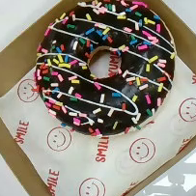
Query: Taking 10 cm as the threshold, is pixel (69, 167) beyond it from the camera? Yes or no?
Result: Yes
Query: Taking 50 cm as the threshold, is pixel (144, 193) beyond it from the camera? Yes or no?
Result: No
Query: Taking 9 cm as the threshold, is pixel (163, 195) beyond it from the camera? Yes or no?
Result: Yes
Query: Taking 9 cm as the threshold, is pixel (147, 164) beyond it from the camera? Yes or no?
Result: Yes
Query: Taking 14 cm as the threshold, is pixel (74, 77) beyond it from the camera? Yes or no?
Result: Yes
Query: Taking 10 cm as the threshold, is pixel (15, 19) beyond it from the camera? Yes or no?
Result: Yes
